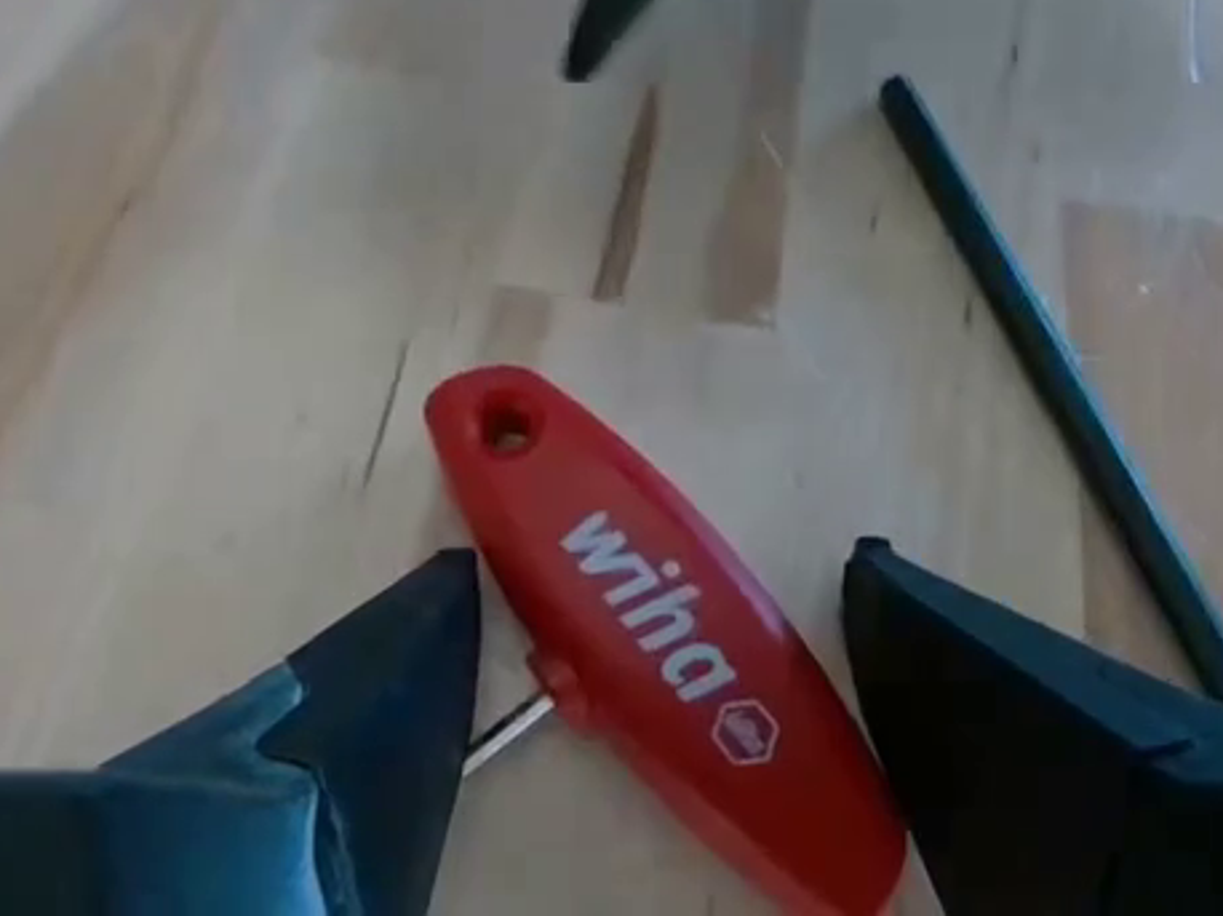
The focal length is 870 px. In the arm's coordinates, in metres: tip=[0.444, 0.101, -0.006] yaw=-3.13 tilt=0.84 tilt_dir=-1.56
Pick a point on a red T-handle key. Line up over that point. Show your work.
Red T-handle key: pixel (671, 660)
Where the gripper would land: (668, 584)
Gap right in the image ~ -0.001 m
Gap up in the image ~ -0.012 m
Image right, in the arm's axes = (cos(yaw), sin(yaw)) = (cos(-3.13), sin(-3.13)) = (-1.000, -0.012)
Image up, in the arm's axes = (-sin(yaw), cos(yaw)) = (0.012, -1.000)
Move = gap right * image right + gap up * image up = -0.001 * (-1.000, -0.012) + (-0.012) * (0.012, -1.000) = (0.001, 0.012) m
Goal = tip + move = (0.444, 0.101) + (0.001, 0.012) = (0.445, 0.113) m
Length of the move = sqrt(0.001**2 + 0.012**2) = 0.012 m
Lined up already (within 0.02 m)? 0.012 < 0.02, so yes
